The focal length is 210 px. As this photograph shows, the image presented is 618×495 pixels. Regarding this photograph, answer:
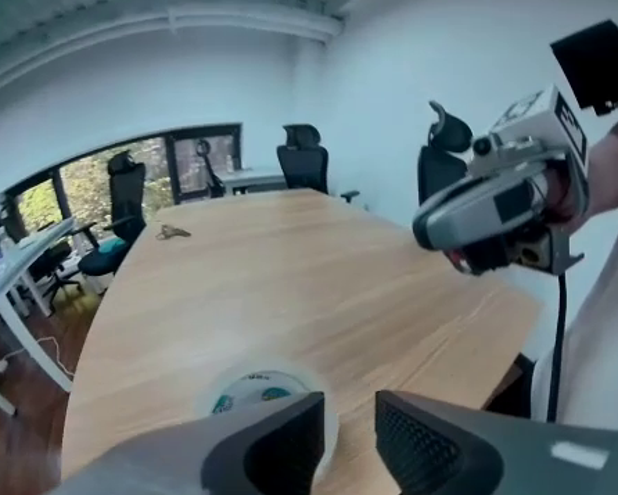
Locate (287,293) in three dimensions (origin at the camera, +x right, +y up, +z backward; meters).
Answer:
(-0.035, -0.072, -0.326)

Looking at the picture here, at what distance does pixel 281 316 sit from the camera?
0.277 m

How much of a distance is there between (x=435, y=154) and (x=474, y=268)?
2.011 ft

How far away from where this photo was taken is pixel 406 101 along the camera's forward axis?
4.139 ft

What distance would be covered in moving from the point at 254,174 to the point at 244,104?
2.958 ft

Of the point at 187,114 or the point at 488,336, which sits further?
the point at 187,114

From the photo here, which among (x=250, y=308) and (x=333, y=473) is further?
(x=250, y=308)

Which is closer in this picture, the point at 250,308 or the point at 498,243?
the point at 498,243

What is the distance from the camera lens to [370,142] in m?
1.641

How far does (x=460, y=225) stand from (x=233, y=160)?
9.265 feet

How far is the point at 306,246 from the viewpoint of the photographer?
0.488 metres

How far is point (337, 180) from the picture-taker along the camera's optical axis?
6.930ft

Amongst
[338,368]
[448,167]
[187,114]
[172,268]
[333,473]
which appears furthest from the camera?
[187,114]

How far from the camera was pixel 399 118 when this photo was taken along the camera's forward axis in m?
1.347

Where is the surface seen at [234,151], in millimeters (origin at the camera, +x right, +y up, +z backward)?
(-904, 1166, -2478)

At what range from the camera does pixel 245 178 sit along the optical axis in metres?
1.899

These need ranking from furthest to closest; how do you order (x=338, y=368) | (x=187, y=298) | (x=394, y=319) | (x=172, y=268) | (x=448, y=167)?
(x=448, y=167)
(x=172, y=268)
(x=187, y=298)
(x=394, y=319)
(x=338, y=368)

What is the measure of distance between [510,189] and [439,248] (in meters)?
0.055

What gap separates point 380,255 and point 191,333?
38.1 cm

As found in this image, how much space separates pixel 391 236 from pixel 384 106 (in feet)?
4.687

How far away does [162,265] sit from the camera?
418 mm

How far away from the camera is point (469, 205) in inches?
3.80

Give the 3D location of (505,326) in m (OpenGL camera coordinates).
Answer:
(0.311, -0.116, -0.230)
